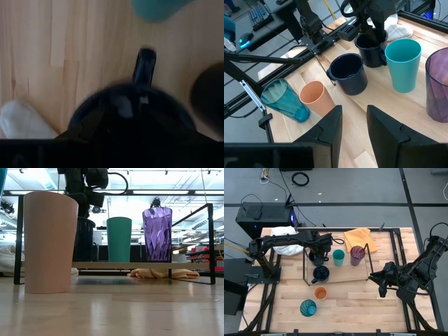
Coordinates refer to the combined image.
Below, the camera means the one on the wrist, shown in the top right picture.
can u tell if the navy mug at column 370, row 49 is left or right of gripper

right

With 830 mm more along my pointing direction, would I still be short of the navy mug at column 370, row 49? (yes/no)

no

